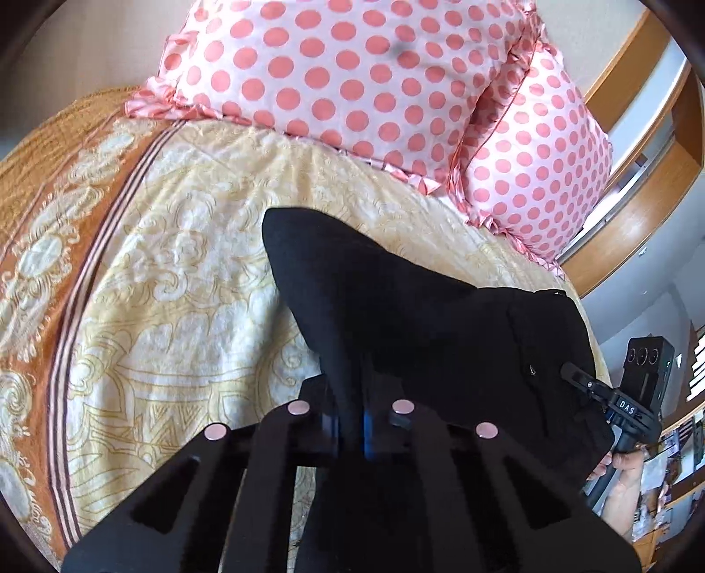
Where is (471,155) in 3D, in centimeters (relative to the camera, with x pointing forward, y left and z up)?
(40.6, -21.2, 23.6)

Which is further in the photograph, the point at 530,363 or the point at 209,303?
the point at 530,363

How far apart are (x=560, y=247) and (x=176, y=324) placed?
69.1 centimetres

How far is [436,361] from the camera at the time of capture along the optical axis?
168mm

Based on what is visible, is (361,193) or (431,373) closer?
(431,373)

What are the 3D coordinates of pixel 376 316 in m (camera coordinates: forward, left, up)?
(0.151, -0.014, -0.016)

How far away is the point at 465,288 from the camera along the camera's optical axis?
22.0cm

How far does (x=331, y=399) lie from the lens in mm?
88

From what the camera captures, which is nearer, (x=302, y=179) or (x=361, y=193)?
(x=302, y=179)

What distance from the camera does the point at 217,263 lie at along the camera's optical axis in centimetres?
15.2

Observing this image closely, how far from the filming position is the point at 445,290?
7.89 inches

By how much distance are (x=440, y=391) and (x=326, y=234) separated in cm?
12.1

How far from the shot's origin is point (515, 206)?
1.346ft

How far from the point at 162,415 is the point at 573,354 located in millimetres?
342

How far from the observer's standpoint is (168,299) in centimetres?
12.4

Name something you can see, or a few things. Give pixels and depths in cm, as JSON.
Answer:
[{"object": "bed", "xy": [176, 282], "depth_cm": 13.2}]

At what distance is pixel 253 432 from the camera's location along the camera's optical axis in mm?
73

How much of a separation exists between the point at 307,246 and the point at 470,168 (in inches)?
15.65
